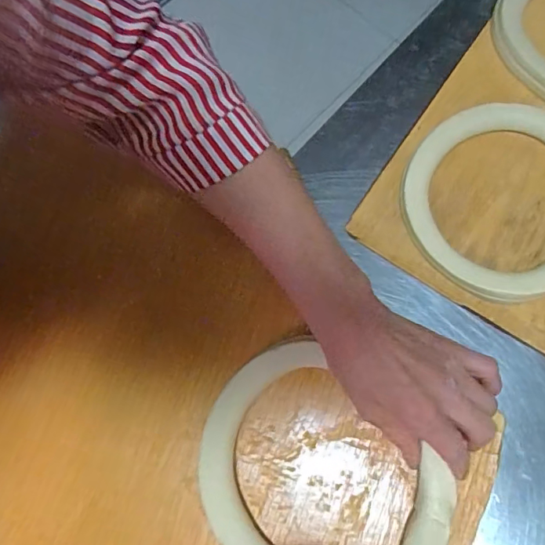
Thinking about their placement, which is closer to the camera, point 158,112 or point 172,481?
point 158,112

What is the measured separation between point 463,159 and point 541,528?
0.979 ft

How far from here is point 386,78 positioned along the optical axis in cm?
47.3

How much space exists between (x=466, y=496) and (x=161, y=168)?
0.315m

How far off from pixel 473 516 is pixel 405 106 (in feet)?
1.136

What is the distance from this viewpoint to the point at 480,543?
36.3 cm

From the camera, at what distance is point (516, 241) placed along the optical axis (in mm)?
414

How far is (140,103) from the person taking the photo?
29.3cm

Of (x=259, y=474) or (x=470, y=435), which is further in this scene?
(x=259, y=474)

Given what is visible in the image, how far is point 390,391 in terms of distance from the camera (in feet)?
1.058

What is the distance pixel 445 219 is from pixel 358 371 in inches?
6.73

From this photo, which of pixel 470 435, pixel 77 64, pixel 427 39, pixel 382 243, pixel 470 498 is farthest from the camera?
pixel 427 39

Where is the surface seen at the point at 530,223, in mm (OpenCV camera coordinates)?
(224, -43, 415)

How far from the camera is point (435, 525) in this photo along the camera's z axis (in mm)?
346

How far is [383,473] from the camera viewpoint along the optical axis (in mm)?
378

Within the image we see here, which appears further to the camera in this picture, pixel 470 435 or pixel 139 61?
pixel 470 435

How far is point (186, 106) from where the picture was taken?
294 millimetres

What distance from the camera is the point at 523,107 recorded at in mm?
420

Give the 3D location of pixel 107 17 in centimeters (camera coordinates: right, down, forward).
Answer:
(-8.2, -13.0, 26.1)

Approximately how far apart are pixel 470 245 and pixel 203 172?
9.47 inches

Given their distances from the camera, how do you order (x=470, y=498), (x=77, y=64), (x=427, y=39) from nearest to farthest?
(x=77, y=64)
(x=470, y=498)
(x=427, y=39)

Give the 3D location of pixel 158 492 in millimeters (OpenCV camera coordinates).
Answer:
(-83, 163, 400)

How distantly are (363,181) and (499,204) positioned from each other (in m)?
0.121
